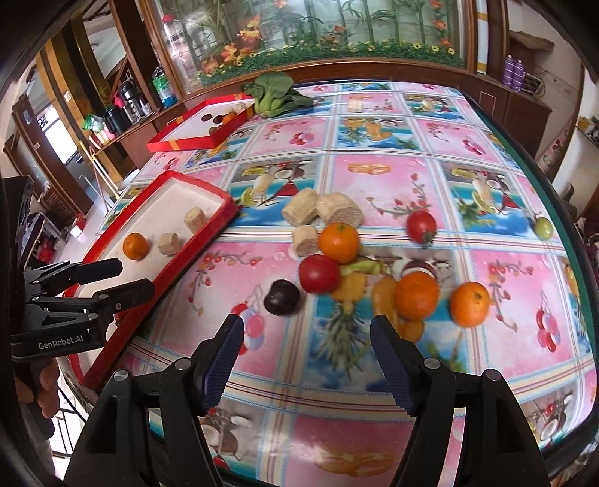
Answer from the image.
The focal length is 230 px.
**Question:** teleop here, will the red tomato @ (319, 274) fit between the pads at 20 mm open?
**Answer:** no

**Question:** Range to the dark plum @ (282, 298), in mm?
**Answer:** About 168 mm from the camera.

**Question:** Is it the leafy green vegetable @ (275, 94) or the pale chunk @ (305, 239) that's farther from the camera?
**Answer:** The leafy green vegetable, I'd say.

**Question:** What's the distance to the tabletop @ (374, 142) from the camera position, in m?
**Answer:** It's about 0.30 m away.

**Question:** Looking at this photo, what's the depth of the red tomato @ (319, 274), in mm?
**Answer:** Depth: 170 mm.

